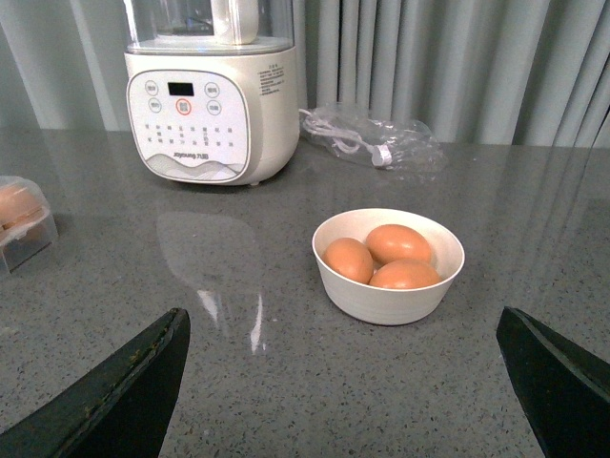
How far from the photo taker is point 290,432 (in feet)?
0.716

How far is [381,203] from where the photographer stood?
1.548 ft

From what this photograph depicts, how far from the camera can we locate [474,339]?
0.279 m

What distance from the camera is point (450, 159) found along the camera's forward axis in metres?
0.607

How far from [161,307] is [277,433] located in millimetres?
146

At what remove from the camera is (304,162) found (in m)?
0.588

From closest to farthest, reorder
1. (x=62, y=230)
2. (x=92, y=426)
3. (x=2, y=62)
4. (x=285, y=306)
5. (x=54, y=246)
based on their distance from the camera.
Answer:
1. (x=92, y=426)
2. (x=285, y=306)
3. (x=54, y=246)
4. (x=62, y=230)
5. (x=2, y=62)

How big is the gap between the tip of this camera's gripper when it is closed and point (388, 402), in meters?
0.164

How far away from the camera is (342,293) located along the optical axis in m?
0.280

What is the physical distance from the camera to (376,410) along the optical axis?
230 mm

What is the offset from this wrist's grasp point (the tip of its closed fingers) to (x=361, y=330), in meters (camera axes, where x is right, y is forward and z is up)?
(0.034, 0.186, -0.051)

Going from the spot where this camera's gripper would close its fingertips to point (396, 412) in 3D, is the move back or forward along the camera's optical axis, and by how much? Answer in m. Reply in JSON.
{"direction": "forward", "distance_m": 0.129}

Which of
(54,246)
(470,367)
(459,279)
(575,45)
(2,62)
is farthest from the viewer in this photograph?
(2,62)

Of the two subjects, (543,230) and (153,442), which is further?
(543,230)

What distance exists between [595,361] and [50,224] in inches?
17.87

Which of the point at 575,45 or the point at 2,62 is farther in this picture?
the point at 2,62

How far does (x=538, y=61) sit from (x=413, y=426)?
2.121 ft

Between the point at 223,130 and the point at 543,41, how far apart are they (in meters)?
0.540

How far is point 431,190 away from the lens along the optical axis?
0.506m

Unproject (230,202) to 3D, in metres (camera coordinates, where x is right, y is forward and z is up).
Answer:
(-0.094, 0.472, 0.038)

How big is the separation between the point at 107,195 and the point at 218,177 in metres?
0.155

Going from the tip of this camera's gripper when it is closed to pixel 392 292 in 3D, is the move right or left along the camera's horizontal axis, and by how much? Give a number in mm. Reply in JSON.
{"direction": "right", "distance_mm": 50}

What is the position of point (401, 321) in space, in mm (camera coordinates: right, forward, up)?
(71, 281, -65)

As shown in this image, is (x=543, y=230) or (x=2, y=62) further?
(x=2, y=62)

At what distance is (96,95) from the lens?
72.6 cm

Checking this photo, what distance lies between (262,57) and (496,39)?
423mm

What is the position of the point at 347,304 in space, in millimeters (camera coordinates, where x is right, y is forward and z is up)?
(31, 286, -53)
